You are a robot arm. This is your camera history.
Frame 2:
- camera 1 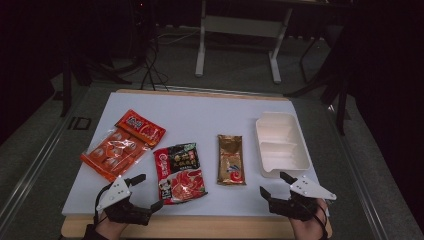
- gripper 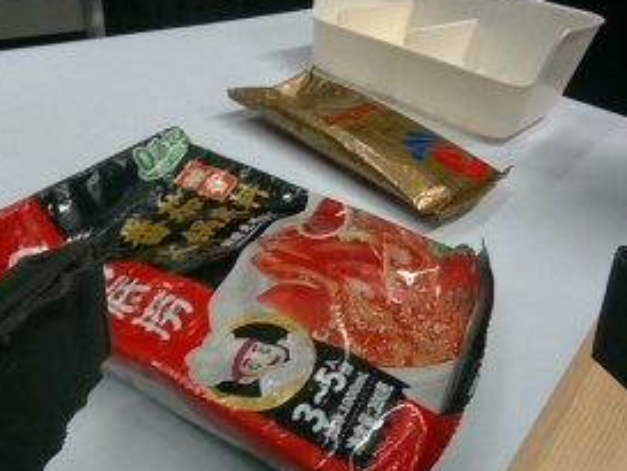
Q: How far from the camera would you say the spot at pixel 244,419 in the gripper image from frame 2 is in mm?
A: 146
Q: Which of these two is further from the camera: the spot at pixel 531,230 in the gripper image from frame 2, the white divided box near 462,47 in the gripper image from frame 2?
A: white divided box near 462,47 in the gripper image from frame 2
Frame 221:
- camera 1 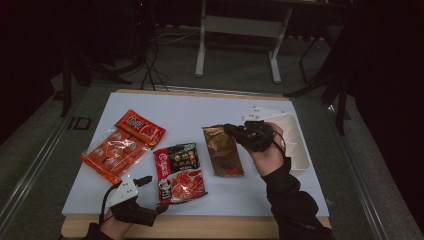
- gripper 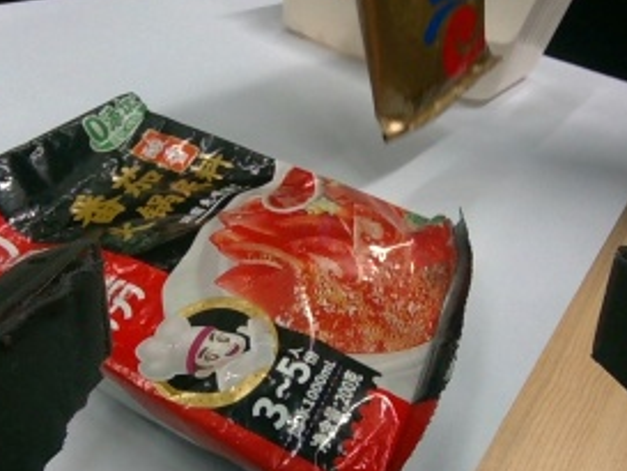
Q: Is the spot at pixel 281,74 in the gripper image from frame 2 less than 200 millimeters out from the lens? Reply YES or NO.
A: NO.
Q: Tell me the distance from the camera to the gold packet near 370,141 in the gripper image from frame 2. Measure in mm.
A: 330
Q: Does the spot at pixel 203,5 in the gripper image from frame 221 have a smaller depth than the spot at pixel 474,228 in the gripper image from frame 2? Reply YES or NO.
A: NO.
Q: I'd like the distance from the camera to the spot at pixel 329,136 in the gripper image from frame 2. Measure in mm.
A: 332
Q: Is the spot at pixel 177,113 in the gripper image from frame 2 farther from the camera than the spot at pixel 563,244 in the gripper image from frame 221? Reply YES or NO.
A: YES.
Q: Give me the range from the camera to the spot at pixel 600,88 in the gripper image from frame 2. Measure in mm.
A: 583
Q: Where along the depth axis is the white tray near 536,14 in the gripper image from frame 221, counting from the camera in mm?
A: 362
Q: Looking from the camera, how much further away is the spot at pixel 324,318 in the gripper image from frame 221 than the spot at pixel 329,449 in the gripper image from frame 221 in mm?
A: 28
